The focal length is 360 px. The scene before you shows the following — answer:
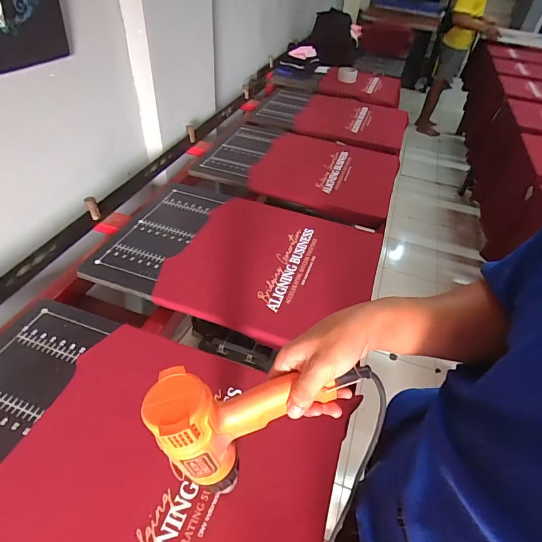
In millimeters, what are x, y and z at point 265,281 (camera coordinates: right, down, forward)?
(-13, 22, 774)

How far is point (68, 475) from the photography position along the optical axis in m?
0.48

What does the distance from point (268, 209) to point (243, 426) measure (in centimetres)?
71.7

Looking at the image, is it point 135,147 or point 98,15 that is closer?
point 98,15

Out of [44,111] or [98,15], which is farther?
[98,15]

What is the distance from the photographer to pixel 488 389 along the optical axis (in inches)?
12.11

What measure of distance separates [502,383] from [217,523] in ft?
1.22

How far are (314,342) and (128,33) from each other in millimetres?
1016

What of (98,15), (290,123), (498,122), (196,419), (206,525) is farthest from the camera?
(498,122)

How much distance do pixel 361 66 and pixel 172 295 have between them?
213.5 cm

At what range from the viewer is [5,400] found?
21.50 inches

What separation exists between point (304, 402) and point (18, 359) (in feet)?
1.70

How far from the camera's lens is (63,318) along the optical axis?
0.67 m

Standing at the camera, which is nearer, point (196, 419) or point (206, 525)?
point (196, 419)

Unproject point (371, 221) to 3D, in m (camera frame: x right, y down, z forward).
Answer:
(0.295, -0.145, 1.056)

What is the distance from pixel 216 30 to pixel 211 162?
4.513ft

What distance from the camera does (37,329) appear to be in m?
0.65

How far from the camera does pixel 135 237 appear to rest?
86.5 centimetres

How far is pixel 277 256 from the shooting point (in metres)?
0.84

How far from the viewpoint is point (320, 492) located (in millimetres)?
467

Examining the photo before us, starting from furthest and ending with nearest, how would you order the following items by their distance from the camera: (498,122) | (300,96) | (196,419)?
(498,122) → (300,96) → (196,419)

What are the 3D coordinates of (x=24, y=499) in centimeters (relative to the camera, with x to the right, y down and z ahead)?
(-31.3, 29.1, 45.6)

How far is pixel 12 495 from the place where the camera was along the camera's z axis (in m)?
0.46
